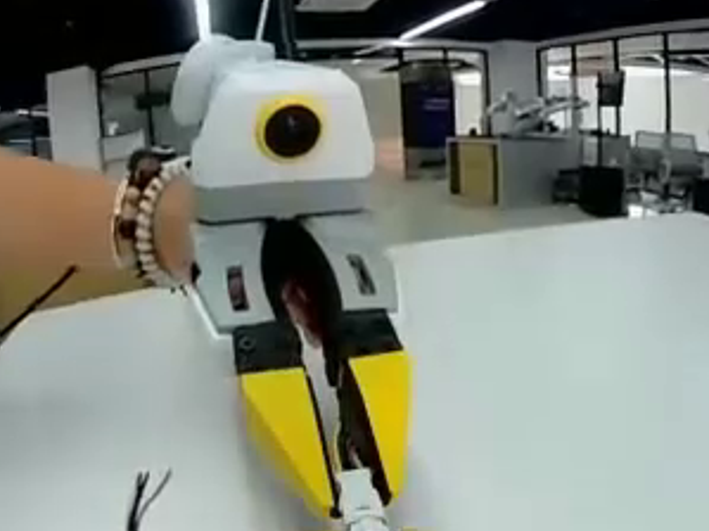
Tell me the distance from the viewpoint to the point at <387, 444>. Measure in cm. 14.3
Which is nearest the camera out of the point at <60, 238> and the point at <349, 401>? point at <349, 401>
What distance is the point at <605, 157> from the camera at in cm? 474.6
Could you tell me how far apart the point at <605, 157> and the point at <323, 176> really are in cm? 537.3
